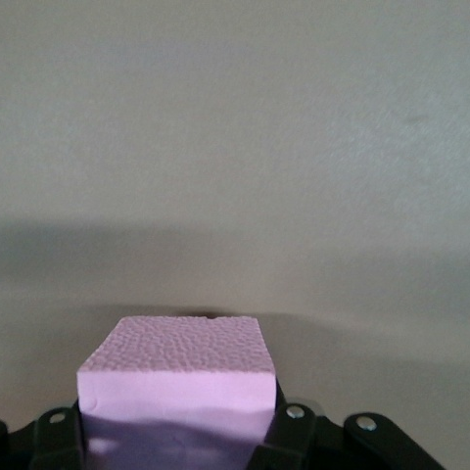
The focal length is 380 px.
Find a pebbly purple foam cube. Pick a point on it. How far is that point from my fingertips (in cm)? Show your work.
Where the fingertips would meet: pixel (186, 374), depth ≈ 16.4 cm
Pebbly purple foam cube: pixel (177, 391), depth ≈ 11.4 cm
Ahead = object depth - fingertip depth = 11.4 - 16.4 = -5.0 cm
Right of the fingertips ≈ 0.1 cm
Down from the fingertips ≈ -1.3 cm
Total distance = √(ahead² + right² + down²) = √((-5.0)² + 0.1² + (-1.3)²) = 5.2 cm
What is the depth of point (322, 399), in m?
0.201
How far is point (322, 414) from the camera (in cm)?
20.0
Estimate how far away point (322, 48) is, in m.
0.184
